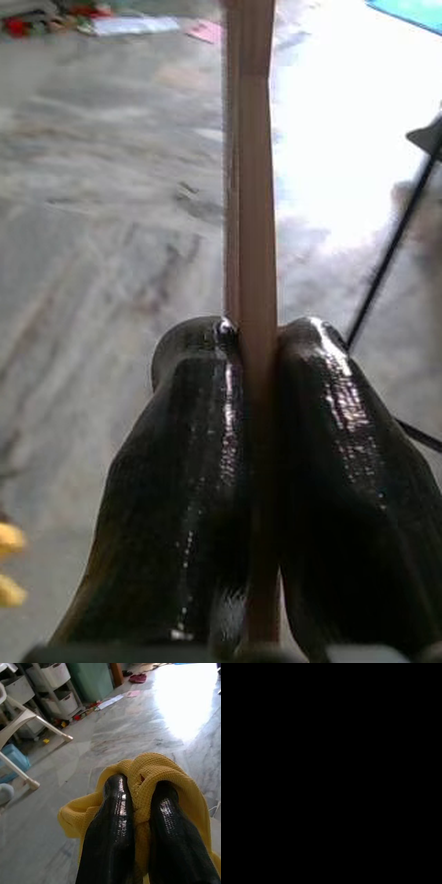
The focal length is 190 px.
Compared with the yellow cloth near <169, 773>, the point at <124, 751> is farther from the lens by 120.7cm.
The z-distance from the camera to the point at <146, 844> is 6.3cm.
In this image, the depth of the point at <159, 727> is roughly 134.6cm.
